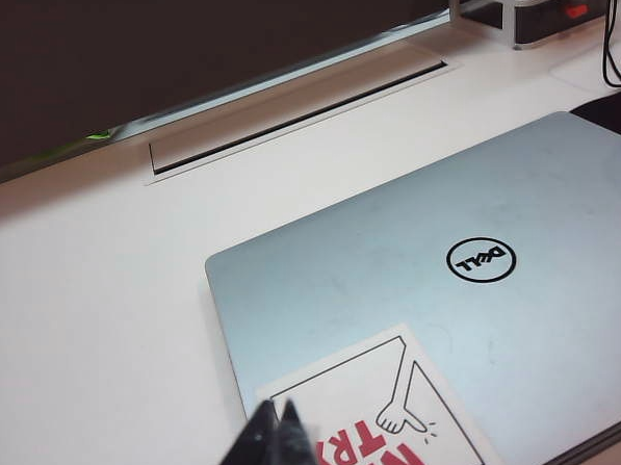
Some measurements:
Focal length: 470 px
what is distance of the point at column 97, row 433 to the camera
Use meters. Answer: The camera is 0.282 m from the point at column 97, row 433.
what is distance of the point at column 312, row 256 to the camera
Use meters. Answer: The camera is 0.331 m from the point at column 312, row 256.
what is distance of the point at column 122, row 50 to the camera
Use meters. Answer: The camera is 0.573 m from the point at column 122, row 50.
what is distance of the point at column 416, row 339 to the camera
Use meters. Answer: The camera is 0.256 m from the point at column 416, row 339.
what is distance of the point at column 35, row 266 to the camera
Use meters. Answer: The camera is 0.442 m from the point at column 35, row 266.
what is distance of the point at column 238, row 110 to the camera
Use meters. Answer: The camera is 0.627 m from the point at column 238, row 110.
